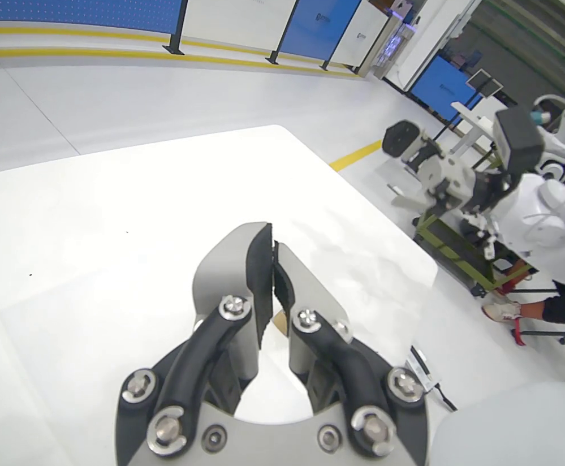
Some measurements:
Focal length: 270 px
Would the spot at pixel [343, 26] be more than 200 cm from the camera in this shot? True or false? -> True.
Would the spot at pixel [293, 397] be more than 15 cm from the camera in this shot? True or false? -> True.
Would the spot at pixel [16, 254] be more than 20 cm from the camera in this shot? True or false? -> True.
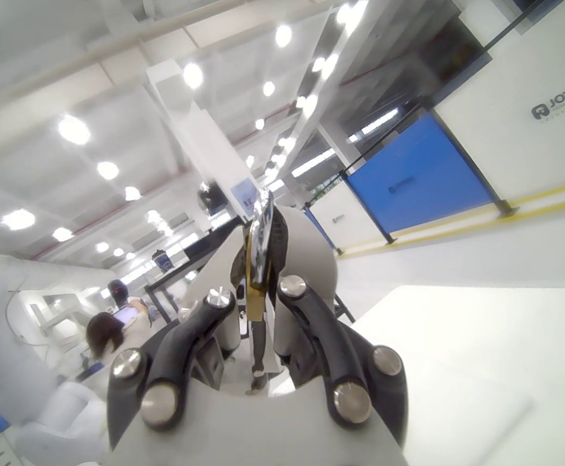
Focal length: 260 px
Would the spot at pixel [353, 68] be more than 790 cm from the camera in this shot? True or false? -> False.
Would the spot at pixel [419, 449] be more than 70 cm from the camera in this shot? True or false? -> False.
Would the spot at pixel [100, 257] be more than 200 cm from the camera in this shot? True or false? -> True.
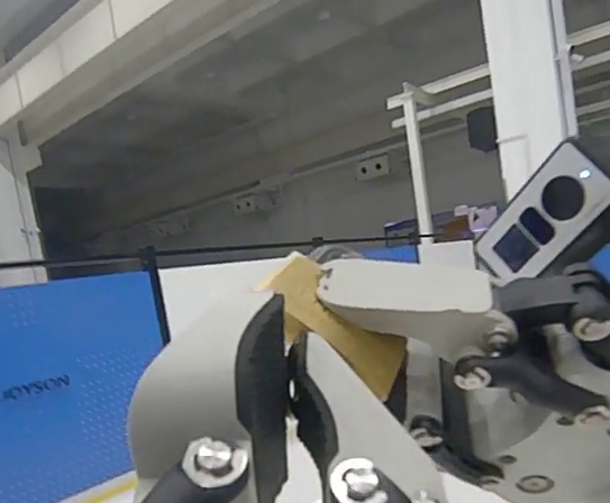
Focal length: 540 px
Would the spot at pixel [540, 334] be more than 18 cm from the camera in this shot? True or false? -> False.
Would the spot at pixel [121, 312] be more than 600 cm from the camera in this shot? True or false? -> False.
Would the spot at pixel [114, 412] be more than 500 cm from the camera in this shot? True or false? -> False.
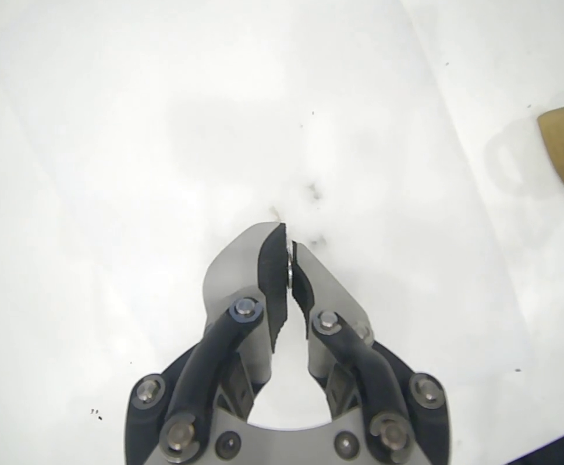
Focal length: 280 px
Would the spot at pixel [277, 414] be more than 26 cm from the camera in this shot? True or false? -> False.
Would the spot at pixel [35, 127] be more than 40 cm from the camera in this shot? True or false? -> False.
Would the spot at pixel [78, 114] be more than 7 cm from the camera in this shot? True or false? -> True.
